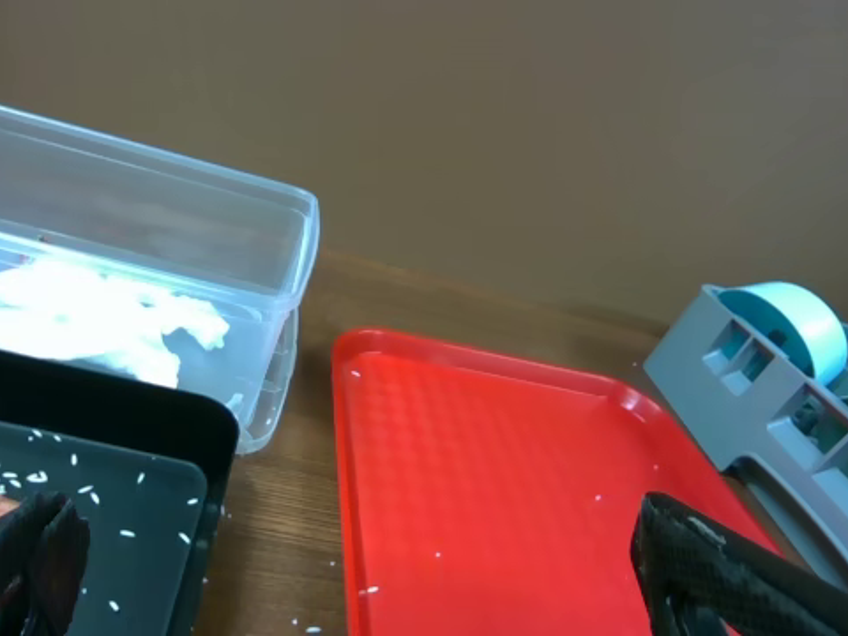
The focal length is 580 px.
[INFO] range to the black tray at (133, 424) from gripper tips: 24.1 cm.
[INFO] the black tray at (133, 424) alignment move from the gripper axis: Left: 11.9 cm and down: 11.1 cm.
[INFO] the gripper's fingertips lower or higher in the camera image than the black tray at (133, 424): Lower.
